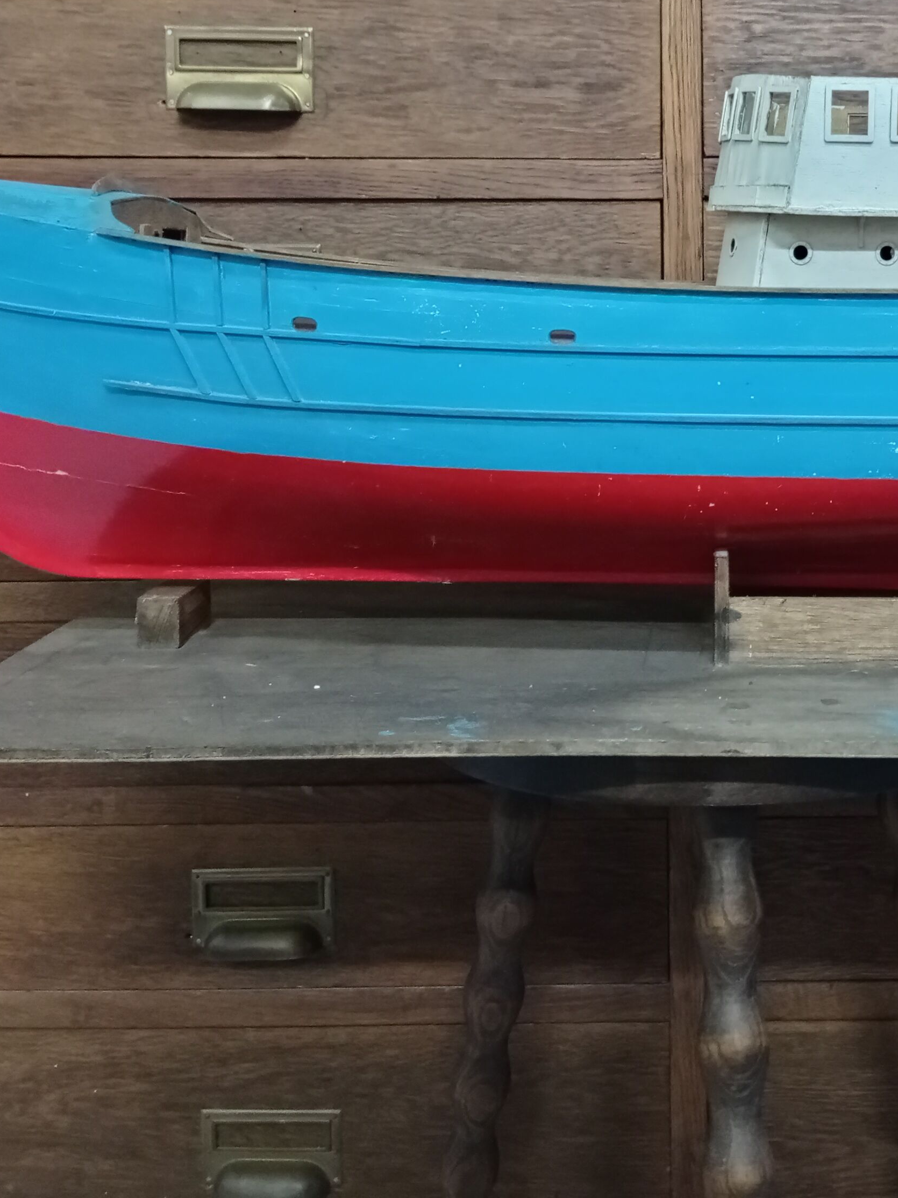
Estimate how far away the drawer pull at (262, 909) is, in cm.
113.2
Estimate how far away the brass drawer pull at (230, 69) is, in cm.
108.5
